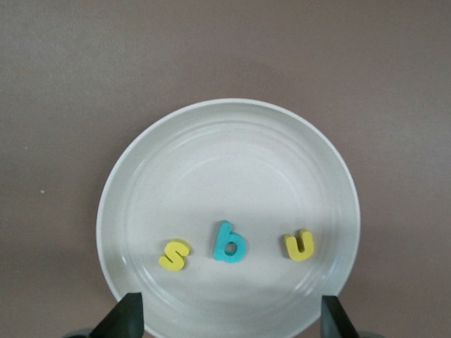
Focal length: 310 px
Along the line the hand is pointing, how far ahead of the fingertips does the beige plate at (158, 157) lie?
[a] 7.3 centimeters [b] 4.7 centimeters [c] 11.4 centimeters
a

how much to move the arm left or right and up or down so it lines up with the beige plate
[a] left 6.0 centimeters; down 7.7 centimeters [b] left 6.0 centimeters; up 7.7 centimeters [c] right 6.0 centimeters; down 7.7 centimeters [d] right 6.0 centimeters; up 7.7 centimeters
b

